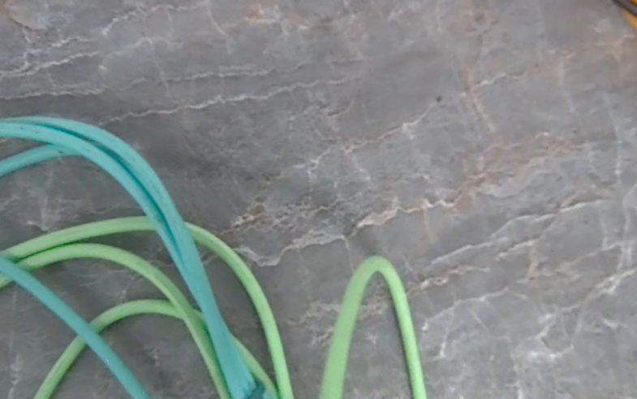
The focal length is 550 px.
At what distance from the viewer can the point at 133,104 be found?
15.6 centimetres

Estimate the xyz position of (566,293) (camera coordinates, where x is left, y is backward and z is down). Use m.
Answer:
(-0.071, -0.163, 0.026)

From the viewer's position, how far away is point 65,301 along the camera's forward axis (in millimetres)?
149

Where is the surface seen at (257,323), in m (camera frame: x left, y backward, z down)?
(0.018, -0.154, 0.033)

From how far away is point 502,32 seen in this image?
0.551 feet

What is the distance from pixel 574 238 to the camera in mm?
165

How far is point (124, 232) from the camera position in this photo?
15.3 cm

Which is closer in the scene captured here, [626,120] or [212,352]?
[212,352]

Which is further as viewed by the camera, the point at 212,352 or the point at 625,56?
the point at 625,56

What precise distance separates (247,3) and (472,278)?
10.0cm

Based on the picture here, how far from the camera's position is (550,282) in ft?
0.534

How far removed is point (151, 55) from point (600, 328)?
0.150 m

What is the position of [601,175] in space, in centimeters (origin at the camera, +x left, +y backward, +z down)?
(-8.3, -16.7, -0.6)

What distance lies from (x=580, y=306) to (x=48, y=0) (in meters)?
0.177

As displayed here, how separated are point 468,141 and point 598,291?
5.5 centimetres

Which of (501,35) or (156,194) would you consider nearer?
(156,194)

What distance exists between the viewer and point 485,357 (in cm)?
15.9

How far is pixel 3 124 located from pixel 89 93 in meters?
0.025

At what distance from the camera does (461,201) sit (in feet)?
0.533

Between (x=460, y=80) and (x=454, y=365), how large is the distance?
0.078 m

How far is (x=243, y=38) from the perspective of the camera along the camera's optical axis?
16.1cm
